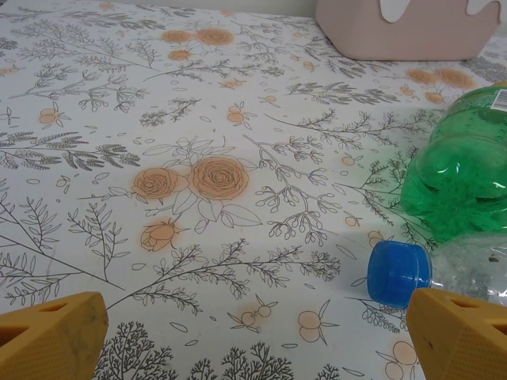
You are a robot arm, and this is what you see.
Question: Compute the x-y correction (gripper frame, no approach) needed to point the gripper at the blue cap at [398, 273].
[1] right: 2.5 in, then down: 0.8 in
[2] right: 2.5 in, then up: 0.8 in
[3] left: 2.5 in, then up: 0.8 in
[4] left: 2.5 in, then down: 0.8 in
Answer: [1] right: 2.5 in, then down: 0.8 in

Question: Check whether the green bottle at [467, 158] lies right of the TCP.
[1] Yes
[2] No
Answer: [1] Yes

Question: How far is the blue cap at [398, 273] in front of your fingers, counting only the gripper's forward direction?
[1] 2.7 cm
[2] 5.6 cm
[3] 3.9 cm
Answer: [3] 3.9 cm

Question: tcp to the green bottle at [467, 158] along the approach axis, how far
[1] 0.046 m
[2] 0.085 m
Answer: [2] 0.085 m

